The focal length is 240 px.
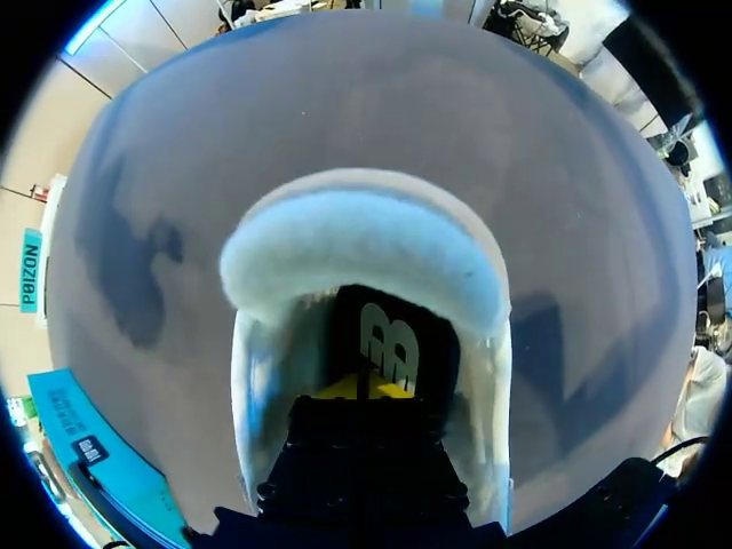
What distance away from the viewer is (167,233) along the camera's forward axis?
0.153 meters

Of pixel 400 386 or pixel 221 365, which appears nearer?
pixel 400 386

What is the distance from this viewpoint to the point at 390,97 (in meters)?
0.150

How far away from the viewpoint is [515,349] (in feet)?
0.443

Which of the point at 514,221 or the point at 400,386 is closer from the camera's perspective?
the point at 400,386

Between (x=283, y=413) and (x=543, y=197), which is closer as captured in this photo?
(x=283, y=413)

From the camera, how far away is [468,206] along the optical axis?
0.467ft

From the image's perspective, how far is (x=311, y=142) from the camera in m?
0.150

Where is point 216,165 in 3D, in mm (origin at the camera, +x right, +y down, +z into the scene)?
(-119, -94, 154)

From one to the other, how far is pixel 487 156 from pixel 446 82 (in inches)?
3.31

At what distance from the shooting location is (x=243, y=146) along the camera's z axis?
0.153 metres

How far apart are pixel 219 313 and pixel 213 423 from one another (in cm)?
9.5

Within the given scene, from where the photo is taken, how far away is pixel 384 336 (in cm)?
9.8

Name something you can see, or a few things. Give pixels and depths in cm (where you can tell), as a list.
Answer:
- padded collar (366, 253)
- black insole (395, 342): 9.4 cm

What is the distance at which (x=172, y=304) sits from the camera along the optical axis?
0.149m

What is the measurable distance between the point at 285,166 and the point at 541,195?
7.57 inches

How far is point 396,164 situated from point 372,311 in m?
0.103

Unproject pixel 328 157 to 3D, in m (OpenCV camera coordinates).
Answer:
(-0.024, -0.084, 0.149)
